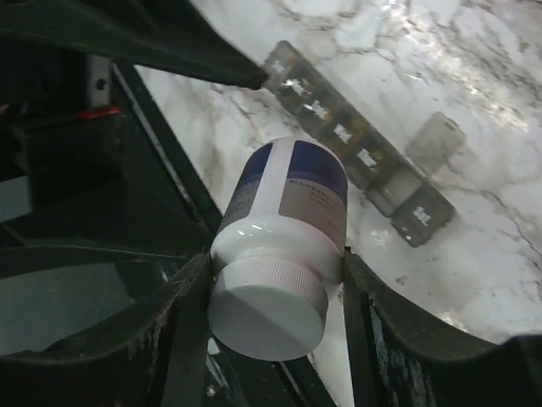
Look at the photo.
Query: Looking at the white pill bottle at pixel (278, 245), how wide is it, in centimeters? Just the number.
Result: 4.5
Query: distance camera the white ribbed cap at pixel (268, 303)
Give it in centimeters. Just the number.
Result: 12.7
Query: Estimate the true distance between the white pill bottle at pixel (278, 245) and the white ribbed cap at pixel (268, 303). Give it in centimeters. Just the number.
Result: 1.9
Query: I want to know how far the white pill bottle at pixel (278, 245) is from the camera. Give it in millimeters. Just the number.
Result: 135
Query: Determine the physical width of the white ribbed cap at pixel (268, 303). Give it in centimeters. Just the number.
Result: 3.6
